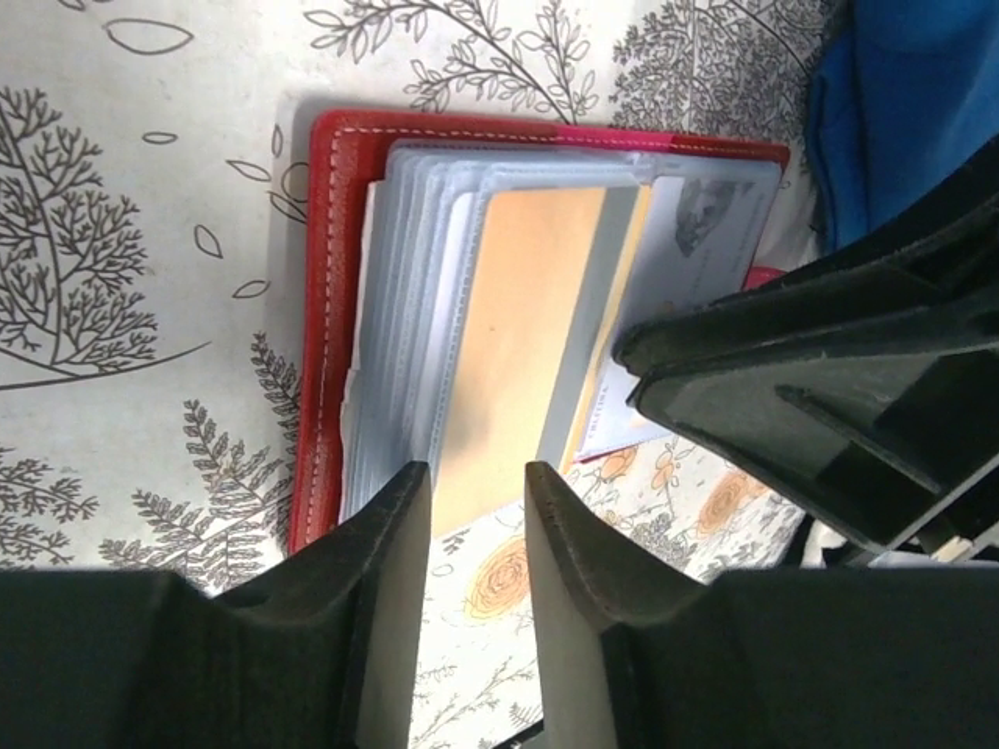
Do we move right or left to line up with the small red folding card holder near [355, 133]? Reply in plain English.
Left, as far as I can tell.

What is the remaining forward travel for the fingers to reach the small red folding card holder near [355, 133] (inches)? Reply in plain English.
Something like 1 inch.

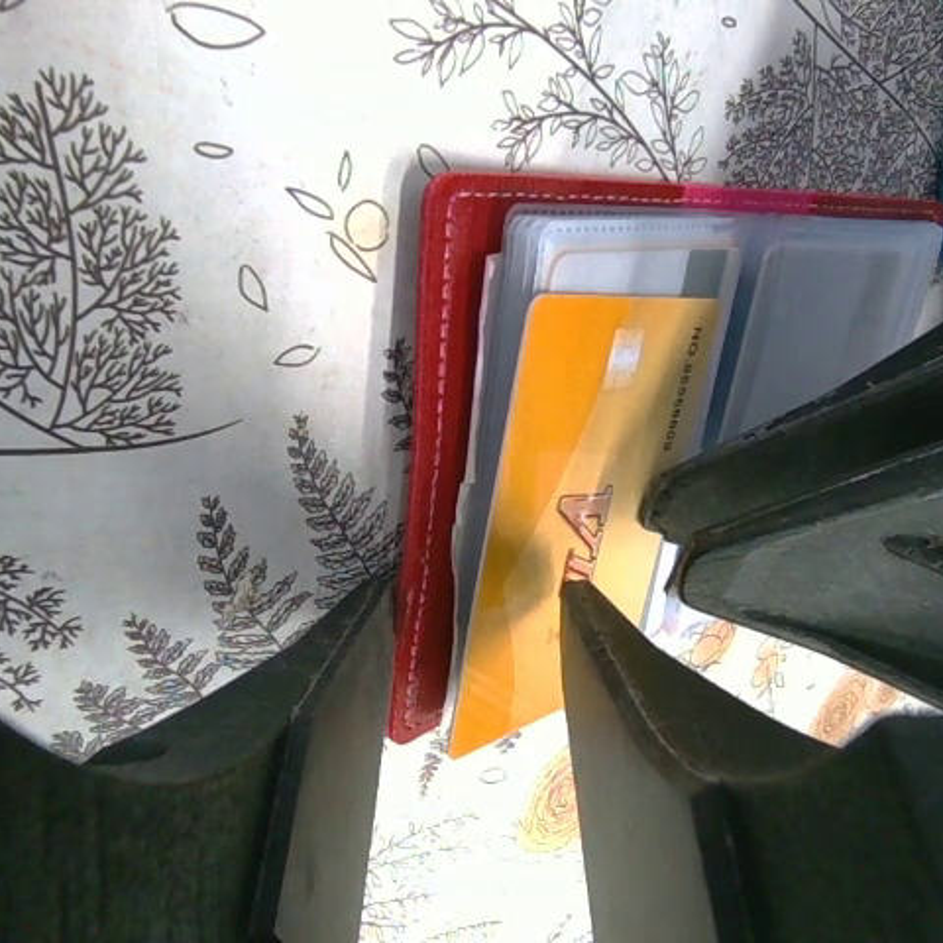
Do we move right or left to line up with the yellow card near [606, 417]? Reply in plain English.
Right, as far as I can tell.

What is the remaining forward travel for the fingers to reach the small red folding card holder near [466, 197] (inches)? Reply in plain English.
Something like 1 inch.

